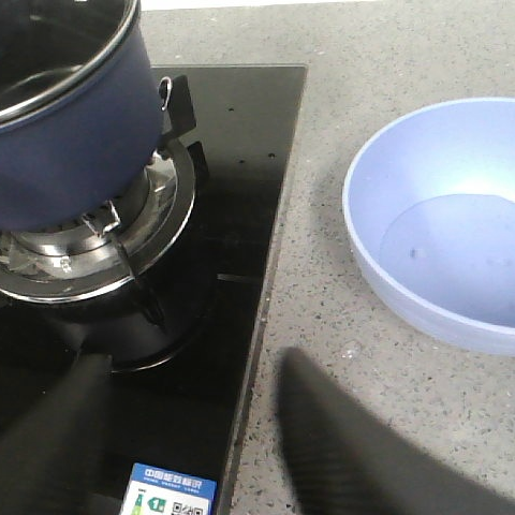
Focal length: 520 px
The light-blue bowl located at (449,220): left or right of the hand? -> right
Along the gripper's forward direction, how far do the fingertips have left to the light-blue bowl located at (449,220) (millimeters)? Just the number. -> 213
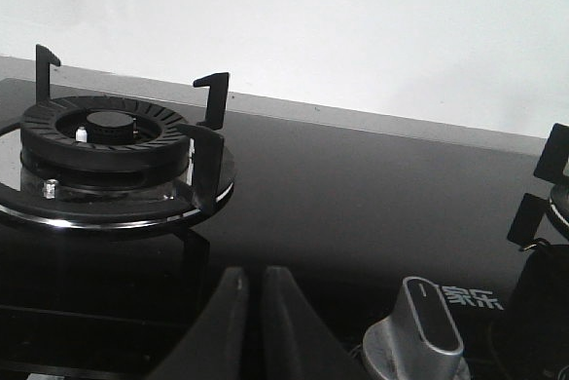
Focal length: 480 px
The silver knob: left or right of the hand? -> right
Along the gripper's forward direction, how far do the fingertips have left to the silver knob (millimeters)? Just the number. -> 38
